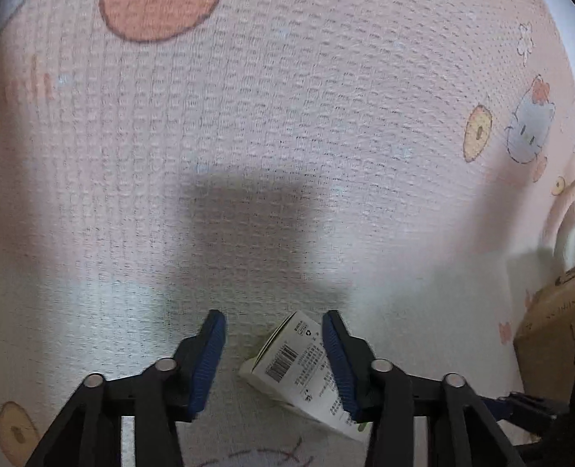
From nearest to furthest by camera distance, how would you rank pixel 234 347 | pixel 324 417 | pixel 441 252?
pixel 324 417, pixel 234 347, pixel 441 252

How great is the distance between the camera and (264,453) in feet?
0.437

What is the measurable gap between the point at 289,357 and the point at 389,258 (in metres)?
0.164

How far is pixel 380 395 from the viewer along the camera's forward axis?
0.063 m

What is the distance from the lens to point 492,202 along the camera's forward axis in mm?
280

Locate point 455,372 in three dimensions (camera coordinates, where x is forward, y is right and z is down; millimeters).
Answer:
(218, 200, 157)

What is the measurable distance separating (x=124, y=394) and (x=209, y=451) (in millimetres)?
120

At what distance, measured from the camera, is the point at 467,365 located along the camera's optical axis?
22.8 centimetres

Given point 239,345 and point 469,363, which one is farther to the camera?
point 469,363

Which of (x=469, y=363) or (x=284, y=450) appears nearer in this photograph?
(x=284, y=450)

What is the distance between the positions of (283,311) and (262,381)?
3.16 inches

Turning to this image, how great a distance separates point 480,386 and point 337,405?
0.882 ft

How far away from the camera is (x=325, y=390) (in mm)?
120

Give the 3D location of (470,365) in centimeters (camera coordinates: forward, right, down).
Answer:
(23.1, 23.6, 16.1)

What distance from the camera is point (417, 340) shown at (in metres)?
0.225

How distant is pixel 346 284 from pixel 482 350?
244 mm

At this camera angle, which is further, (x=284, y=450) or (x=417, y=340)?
(x=417, y=340)

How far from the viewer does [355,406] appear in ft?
0.201

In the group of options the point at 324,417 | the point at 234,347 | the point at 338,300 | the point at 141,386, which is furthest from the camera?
the point at 338,300

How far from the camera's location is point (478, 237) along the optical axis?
311 mm

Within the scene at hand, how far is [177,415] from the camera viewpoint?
0.057 meters

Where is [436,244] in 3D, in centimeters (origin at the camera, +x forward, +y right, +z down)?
(27.8, 18.4, 1.0)

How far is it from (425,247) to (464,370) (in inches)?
6.50
